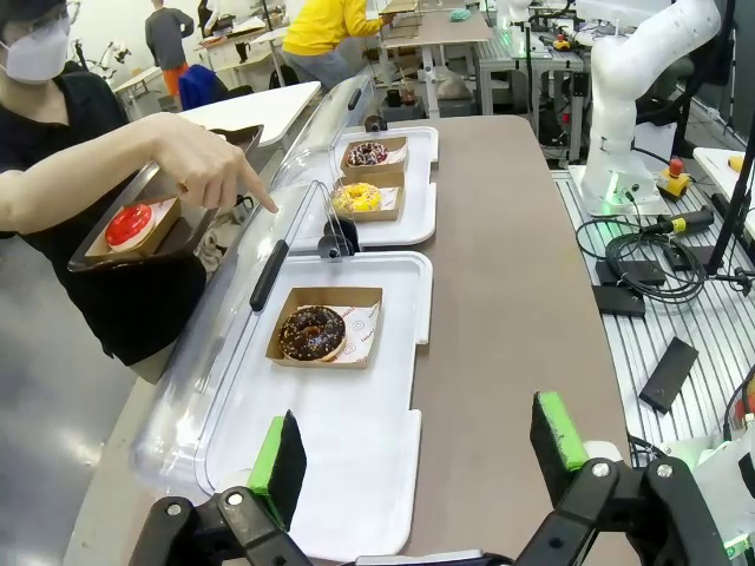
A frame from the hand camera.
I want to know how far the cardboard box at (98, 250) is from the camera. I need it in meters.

0.562 meters.

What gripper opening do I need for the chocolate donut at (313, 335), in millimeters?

90 millimeters.

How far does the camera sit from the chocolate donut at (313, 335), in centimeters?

56.6 centimeters.

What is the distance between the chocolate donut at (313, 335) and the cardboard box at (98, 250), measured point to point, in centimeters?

36.4 centimeters.

